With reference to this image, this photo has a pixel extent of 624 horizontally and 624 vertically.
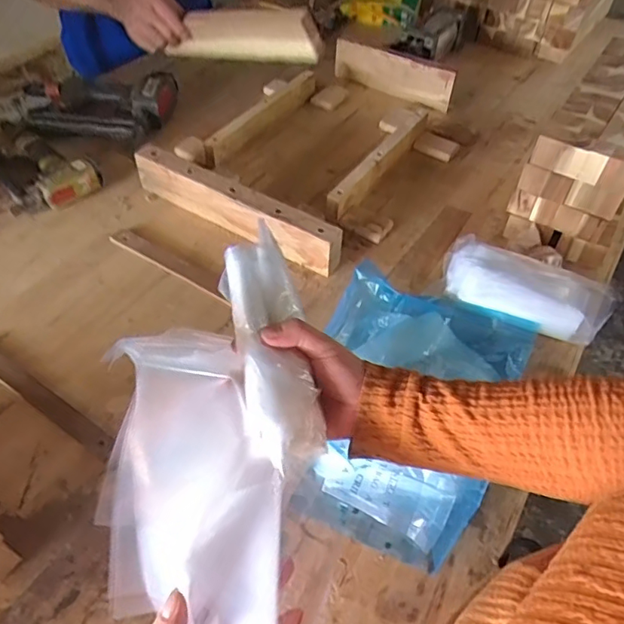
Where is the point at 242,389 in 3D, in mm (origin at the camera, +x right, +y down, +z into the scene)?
(-51, 57, 390)

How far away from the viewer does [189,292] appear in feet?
2.27

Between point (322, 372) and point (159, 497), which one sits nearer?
point (159, 497)

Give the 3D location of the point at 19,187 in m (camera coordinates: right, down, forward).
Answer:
(-0.442, -0.189, 0.802)

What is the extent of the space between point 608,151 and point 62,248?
728 mm

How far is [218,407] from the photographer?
1.256 feet

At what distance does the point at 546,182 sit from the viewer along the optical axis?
69.9 centimetres

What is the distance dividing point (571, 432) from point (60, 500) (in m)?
0.47

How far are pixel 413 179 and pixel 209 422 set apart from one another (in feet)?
2.03

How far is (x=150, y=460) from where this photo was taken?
35.7 centimetres

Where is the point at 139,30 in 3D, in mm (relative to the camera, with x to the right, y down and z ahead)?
(-275, -448, 843)

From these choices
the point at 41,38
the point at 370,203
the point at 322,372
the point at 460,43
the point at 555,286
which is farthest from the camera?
the point at 41,38

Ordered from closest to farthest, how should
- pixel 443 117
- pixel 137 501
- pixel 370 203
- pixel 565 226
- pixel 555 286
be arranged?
pixel 137 501 < pixel 555 286 < pixel 565 226 < pixel 370 203 < pixel 443 117

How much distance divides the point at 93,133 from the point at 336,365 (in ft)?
2.31

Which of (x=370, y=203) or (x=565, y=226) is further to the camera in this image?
(x=370, y=203)

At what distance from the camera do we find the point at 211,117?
1.15m

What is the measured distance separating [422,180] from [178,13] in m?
0.46

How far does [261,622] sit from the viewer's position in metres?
0.33

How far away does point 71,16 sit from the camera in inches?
40.33

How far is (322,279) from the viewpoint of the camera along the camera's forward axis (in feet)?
2.37

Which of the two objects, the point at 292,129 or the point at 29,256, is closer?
the point at 29,256

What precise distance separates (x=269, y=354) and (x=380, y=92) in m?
0.82

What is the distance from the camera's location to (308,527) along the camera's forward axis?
515 mm
